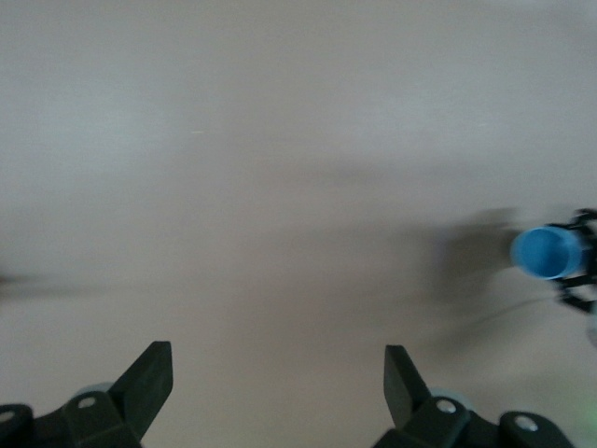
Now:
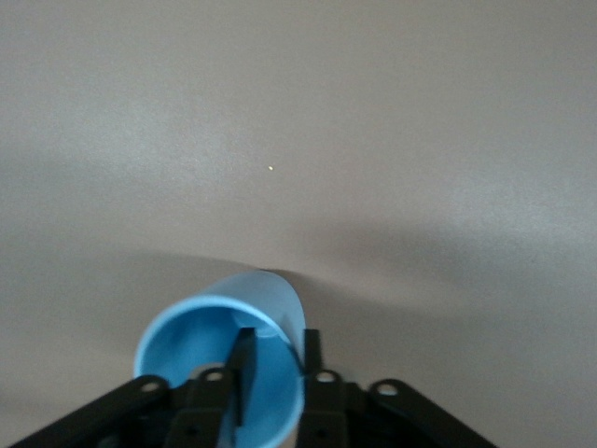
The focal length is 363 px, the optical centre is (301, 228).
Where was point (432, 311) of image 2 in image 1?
[300, 187]
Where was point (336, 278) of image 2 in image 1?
[249, 181]
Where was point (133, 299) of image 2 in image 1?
[149, 216]
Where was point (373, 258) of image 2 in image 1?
[265, 167]
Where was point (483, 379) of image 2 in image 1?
[332, 214]
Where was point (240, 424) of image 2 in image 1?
on the gripper
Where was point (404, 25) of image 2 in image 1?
[251, 46]
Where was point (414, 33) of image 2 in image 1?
[257, 49]
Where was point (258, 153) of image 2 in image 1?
[194, 127]
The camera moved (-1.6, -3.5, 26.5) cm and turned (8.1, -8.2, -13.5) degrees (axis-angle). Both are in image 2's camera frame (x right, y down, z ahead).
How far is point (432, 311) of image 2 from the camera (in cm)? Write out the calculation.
Match in image 1: (300, 187)
Lens distortion: small
Corrected for the turn = (300, 187) rotated by (-8.1, 8.2, 13.5) degrees = (355, 245)
Disparity in x = 355 - 432 = -77 px
Pixels from centre = 355 - 301 = 54 px
Depth = (focal length * move right - pixels from centre * move ahead) / disparity = (363 * (-1.6) - 54 * 26.5) / (-77) = (-580.8 - 1431) / (-77) = -2011.8 / (-77) = 26.1 cm
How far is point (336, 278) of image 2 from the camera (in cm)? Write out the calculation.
Match in image 1: (249, 181)
Lens distortion: small
Corrected for the turn = (249, 181) rotated by (-8.1, 8.2, 13.5) degrees = (307, 228)
Disparity in y = 228 - 278 = -50 px
Pixels from centre = 228 - 228 = 0 px
Depth = (focal length * move down - pixels from centre * move ahead) / disparity = (363 * (-3.5) - 0 * 26.5) / (-50) = (-1270.5 - 0) / (-50) = -1270.5 / (-50) = 25.4 cm
